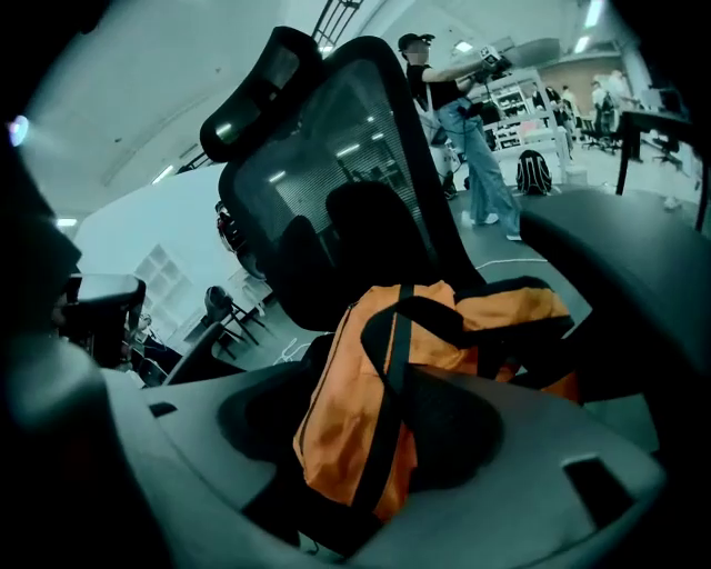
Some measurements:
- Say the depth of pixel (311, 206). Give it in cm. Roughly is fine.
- Its depth is about 32 cm.
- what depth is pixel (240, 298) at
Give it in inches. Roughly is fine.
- Roughly 87 in.
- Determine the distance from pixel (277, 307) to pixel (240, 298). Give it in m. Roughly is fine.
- Estimated: 0.61 m.
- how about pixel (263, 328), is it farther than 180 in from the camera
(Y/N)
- N
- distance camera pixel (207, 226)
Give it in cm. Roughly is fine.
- Looks like 195 cm.
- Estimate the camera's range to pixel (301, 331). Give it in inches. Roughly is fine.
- The depth is 58 in.
